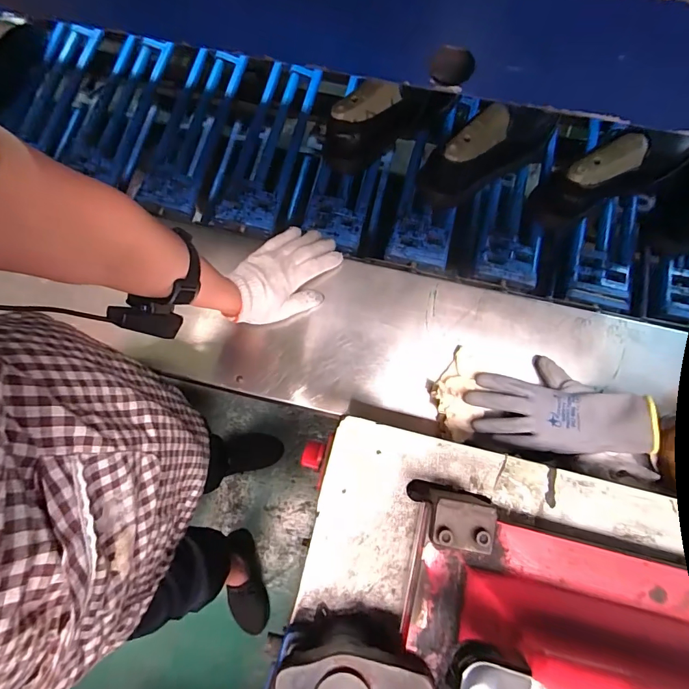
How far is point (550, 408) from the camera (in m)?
0.495
